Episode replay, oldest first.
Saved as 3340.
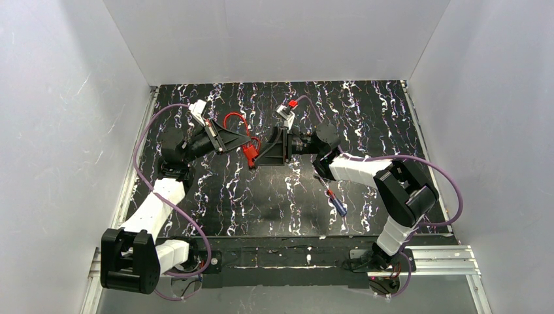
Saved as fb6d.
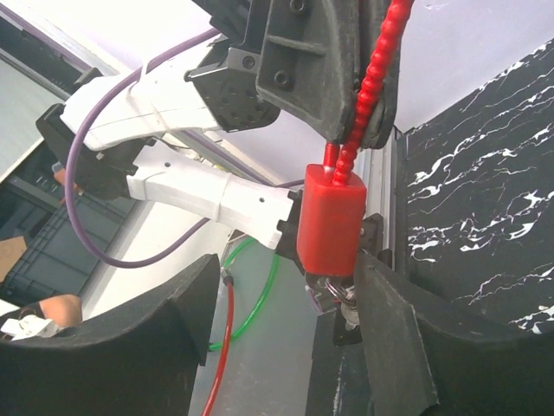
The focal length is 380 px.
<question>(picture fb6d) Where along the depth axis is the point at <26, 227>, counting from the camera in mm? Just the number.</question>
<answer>2393</answer>
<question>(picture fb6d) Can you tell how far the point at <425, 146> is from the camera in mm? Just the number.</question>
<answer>572</answer>
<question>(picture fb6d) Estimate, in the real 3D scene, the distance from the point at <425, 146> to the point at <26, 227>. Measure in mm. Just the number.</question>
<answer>2570</answer>
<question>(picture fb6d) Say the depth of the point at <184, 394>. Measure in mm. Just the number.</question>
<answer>100</answer>
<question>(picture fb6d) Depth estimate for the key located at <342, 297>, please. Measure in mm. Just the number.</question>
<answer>513</answer>
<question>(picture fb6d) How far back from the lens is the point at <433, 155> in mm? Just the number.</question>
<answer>543</answer>
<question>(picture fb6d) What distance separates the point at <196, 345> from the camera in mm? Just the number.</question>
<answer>111</answer>
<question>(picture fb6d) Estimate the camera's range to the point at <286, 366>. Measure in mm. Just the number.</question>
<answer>542</answer>
